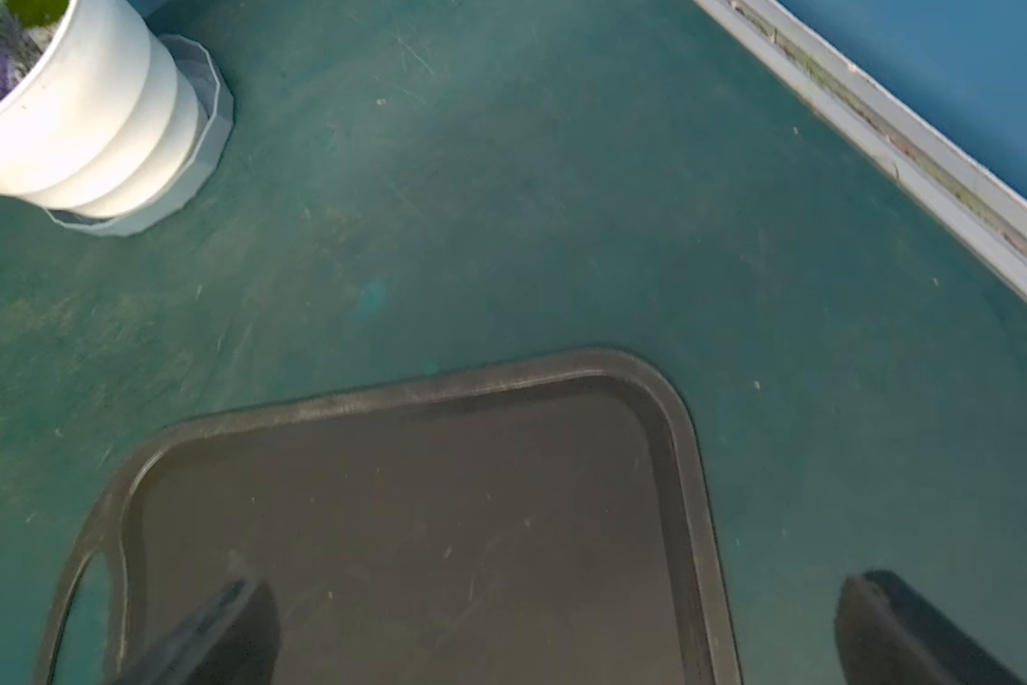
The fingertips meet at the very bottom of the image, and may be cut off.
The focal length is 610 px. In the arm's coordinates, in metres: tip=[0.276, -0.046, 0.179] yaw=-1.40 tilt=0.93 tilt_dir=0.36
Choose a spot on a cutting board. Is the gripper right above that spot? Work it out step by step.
Cutting board: at (454, 515)
Going straight down, the gripper lands at: (654, 615)
Gap right in the picture ≈ -0.088 m
Gap up in the picture ≈ 0.037 m
Picture right, in the arm's axes = (cos(yaw), sin(yaw)) = (cos(-1.40), sin(-1.40)) = (0.170, -0.985)
Picture up, in the arm's axes = (-sin(yaw), cos(yaw)) = (0.985, 0.170)
Move = gap right * picture right + gap up * picture up = -0.088 * (0.170, -0.985) + 0.037 * (0.985, 0.170) = (0.021, 0.093) m
Goal = tip + move = (0.276, -0.046) + (0.021, 0.093) = (0.297, 0.047) m
Distance to move = sqrt(0.021^2 + 0.093^2) = 0.095 m
Lined up (within 0.02 m)? 0.095 >= 0.02, so no
